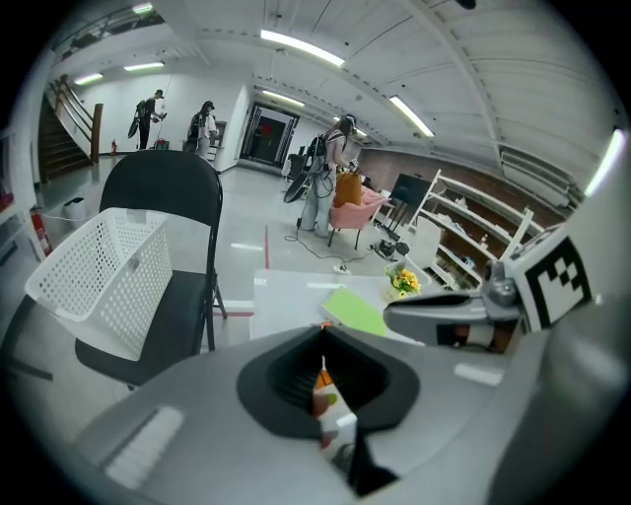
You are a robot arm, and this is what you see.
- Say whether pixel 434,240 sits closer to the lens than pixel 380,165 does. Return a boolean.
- True
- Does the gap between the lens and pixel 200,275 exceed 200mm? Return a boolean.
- True
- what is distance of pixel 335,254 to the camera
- Roughly 1803mm
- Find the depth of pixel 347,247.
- Roughly 2140mm
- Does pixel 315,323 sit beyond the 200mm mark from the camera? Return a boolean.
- True
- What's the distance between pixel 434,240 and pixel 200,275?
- Roughly 1639mm
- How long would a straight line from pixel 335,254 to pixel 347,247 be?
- Roughly 411mm
